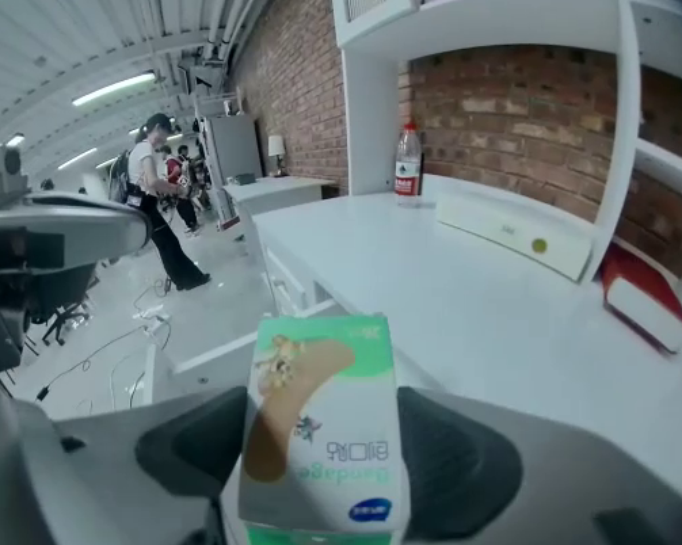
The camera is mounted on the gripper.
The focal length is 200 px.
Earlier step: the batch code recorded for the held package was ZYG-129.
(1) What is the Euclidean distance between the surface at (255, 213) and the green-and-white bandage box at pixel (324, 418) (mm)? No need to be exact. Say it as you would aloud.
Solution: one thousand one hundred eighty-three millimetres
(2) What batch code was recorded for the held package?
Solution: ZYG-129
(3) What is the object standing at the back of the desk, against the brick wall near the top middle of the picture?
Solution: It is a clear plastic bottle with a red cap and a red label.
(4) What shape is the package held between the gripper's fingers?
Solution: It is a rectangular box.
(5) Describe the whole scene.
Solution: A gripper is holding a small packet in front of a white desk with shelving against a brick wall. On the desk are a few items, including something red at the right side. To the left, a large room with strip lights on the ceiling stretches back, with people standing and cables on the floor.
